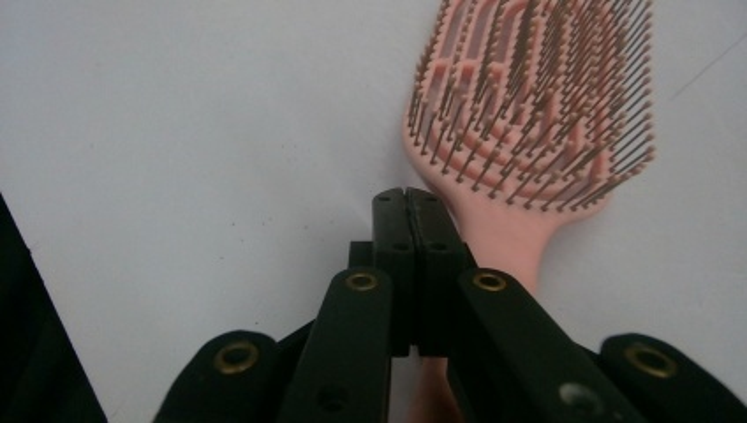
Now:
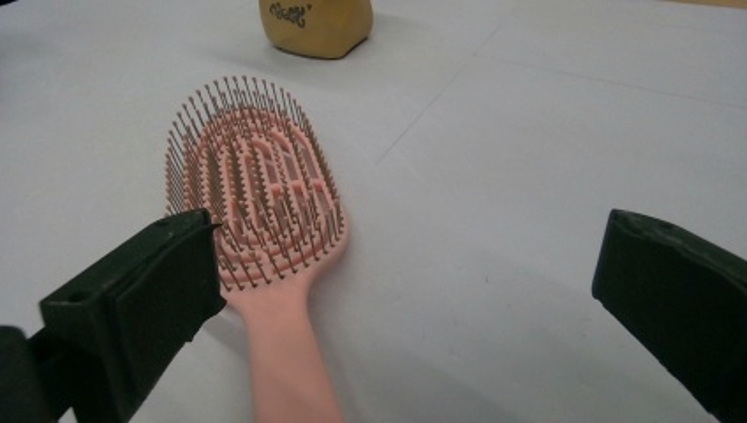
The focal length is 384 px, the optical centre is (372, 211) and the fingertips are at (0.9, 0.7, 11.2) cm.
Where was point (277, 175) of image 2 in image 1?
[561, 77]
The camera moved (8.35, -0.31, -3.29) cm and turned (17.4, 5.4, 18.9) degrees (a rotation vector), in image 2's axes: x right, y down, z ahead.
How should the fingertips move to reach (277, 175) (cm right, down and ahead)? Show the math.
Same point in image 1: (561, 77)
Lens distortion: small
Without the rotation = (561, 77) rotated by (-17.4, -5.4, -18.9) degrees = (477, 157)
Shift in x = 477 - 277 = 200 px
Pixels from centre = 477 - 372 = 105 px
Depth = (focal length * move right - pixels from centre * move ahead) / shift = (384 * 8.35 - 105 * (-3.29)) / 200 = (3206.4 - (-345.45)) / 200 = 3551.85 / 200 = 17.8 cm
Right of the camera = (x - centre x) * depth / focal length = (277 - 372) * 17.8 / 384 = -4.4 cm
Down from the camera = (y - centre y) * depth / focal length = (175 - 211) * 17.8 / 384 = -1.7 cm
Offset = (right, down, depth) - fingertips = (-4.4, -1.7, 17.8) - (0.9, 0.7, 11.2) = (-5.3, -2.4, 6.6) cm
Would closing now pinch that exact spot? no
